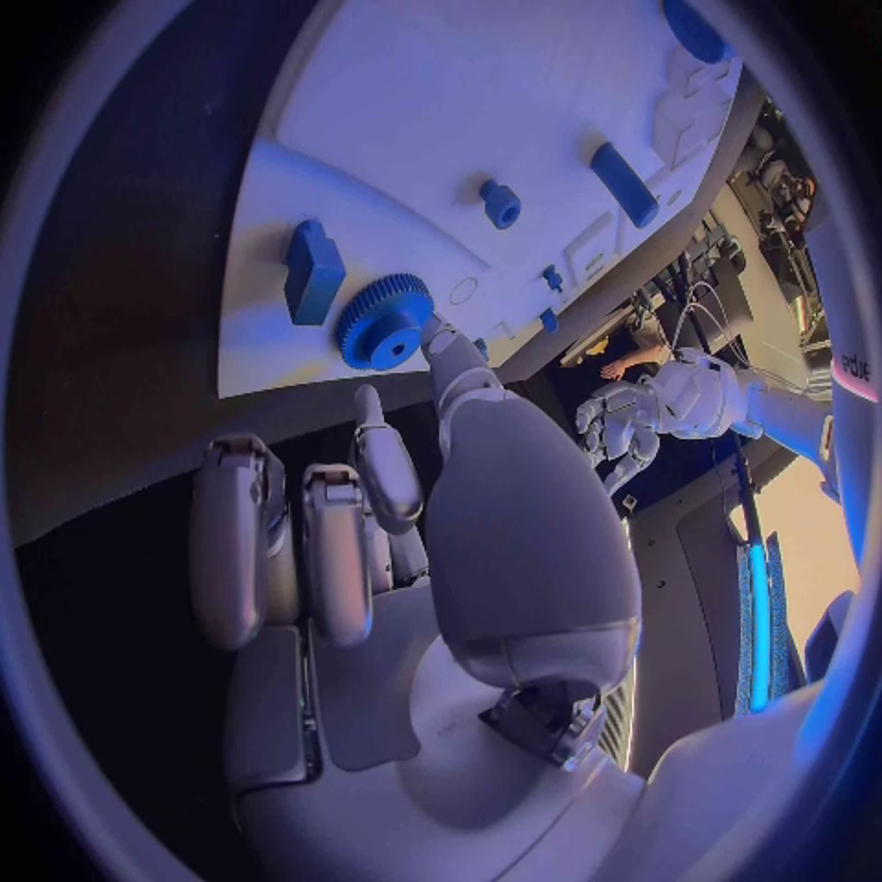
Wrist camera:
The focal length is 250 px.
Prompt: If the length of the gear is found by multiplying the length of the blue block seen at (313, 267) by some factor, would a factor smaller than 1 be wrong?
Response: Yes.

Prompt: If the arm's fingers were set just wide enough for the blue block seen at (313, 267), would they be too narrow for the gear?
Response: Yes.

